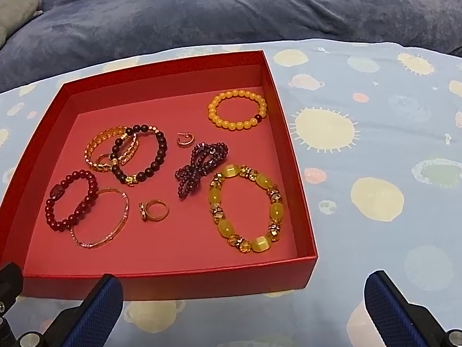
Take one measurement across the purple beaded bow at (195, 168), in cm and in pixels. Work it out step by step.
Actual size ≈ 5.5 cm
Opposite edges: (178, 187), (220, 142)
Apparent size = √((220 - 178)² + (187 - 142)²) = 62 px
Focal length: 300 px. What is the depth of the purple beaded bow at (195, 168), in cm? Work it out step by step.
Distance from the camera = focal length · actual size / apparent size = 300 · 5.5 / 62 = 26.6 cm
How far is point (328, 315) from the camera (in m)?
0.181
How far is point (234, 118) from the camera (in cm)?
30.0
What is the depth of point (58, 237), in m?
0.226
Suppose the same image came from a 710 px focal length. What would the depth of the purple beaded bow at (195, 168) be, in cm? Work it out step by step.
Distance from the camera = focal length · actual size / apparent size = 710 · 5.5 / 62 = 63.0 cm
